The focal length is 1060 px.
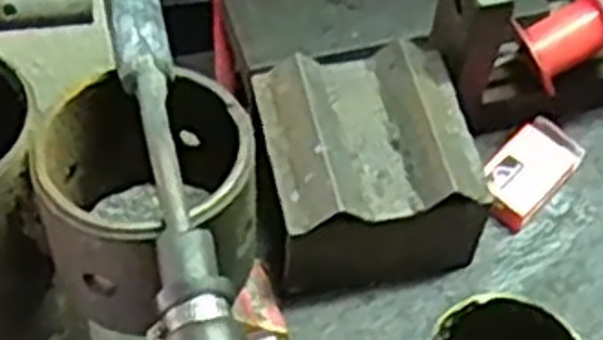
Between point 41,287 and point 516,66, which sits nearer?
point 41,287

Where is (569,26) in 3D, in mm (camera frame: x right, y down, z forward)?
(167, -89, 658)

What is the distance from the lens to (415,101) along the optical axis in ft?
2.04

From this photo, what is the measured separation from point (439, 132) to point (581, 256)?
0.13 m

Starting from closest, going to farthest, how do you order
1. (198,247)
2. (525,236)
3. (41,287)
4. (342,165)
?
(198,247) < (41,287) < (342,165) < (525,236)

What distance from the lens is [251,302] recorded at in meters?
0.61

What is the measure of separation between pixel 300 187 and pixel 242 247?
14.8 centimetres

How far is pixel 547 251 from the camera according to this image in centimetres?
67.3

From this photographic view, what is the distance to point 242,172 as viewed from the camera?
0.42 metres

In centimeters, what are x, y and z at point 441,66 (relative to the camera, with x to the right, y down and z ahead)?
(8.6, -6.4, 65.0)

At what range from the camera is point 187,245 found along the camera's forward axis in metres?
0.38

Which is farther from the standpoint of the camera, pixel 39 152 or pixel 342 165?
pixel 342 165

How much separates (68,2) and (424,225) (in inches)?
9.93

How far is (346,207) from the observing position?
22.94 inches

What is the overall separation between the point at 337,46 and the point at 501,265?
374 mm

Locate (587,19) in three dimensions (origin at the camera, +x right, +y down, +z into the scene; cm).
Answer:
(17.7, -9.3, 65.4)

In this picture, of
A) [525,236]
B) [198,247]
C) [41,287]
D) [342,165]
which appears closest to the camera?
[198,247]

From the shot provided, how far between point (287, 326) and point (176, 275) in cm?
26.6

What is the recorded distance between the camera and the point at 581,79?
0.70 meters

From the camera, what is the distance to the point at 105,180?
48.4cm

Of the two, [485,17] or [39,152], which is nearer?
[39,152]

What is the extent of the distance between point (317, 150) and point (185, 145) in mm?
133

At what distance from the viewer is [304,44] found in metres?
0.99
